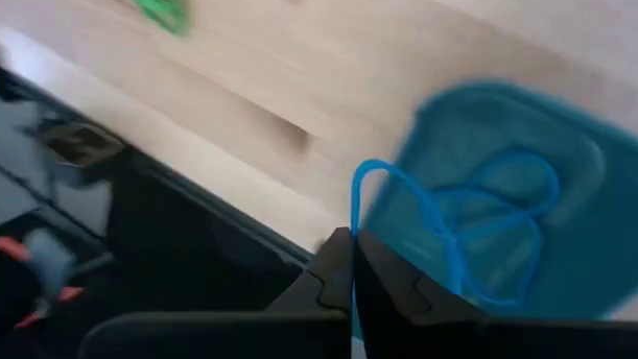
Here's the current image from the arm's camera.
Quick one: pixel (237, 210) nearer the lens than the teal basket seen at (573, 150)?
no
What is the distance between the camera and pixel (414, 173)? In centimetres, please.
approx. 19.8cm
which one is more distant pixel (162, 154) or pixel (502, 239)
pixel (162, 154)
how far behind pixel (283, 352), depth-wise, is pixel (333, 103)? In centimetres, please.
approx. 16.8cm
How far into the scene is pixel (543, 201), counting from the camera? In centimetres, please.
approx. 17.4cm
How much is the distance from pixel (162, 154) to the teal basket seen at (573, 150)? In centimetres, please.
approx. 28.3cm
